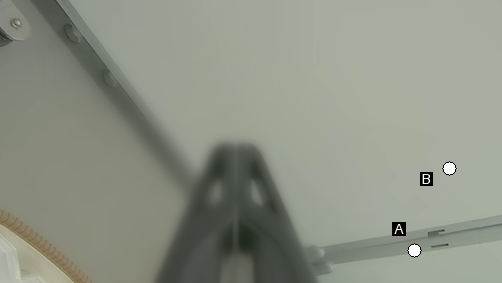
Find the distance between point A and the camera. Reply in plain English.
The camera sees point A at a depth of 870 mm.
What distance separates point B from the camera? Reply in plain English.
In camera coordinates, point B has a depth of 718 mm.
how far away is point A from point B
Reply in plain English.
In the real scene, point B and point A are separated by 242 mm, point to point.
